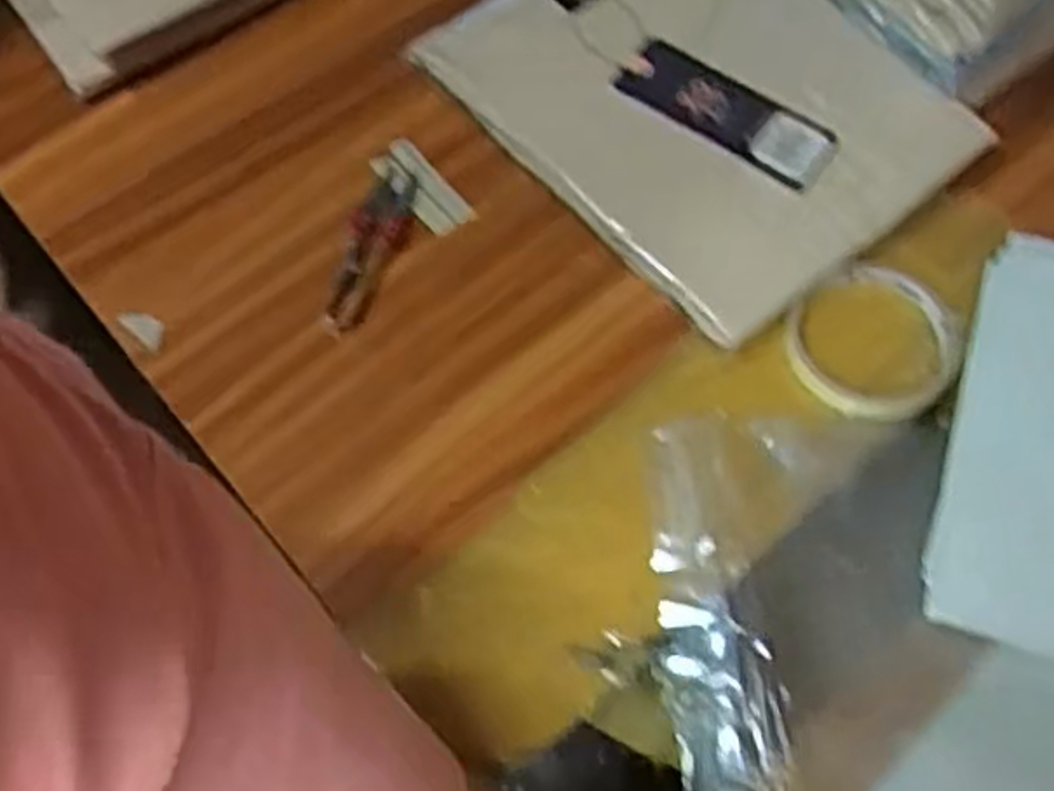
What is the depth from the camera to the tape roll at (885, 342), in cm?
53.2
